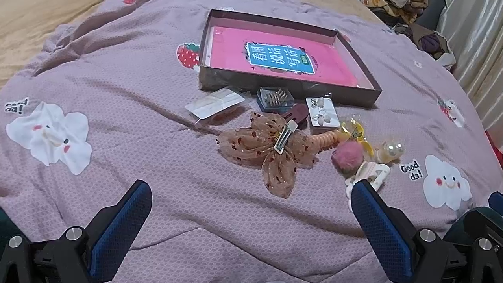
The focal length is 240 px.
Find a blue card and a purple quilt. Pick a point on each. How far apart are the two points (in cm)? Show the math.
Blue card: at (290, 58), depth ≈ 44.6 cm
Purple quilt: at (225, 258), depth ≈ 19.2 cm
Gap across the image ≈ 25.8 cm
Depth gap = 44.6 - 19.2 = 25.4 cm
Distance = √(gap across the image² + depth gap²) = √(25.8² + 25.4²) = 36.2 cm
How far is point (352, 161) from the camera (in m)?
0.28
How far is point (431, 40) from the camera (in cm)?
132.9
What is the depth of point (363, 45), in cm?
59.1
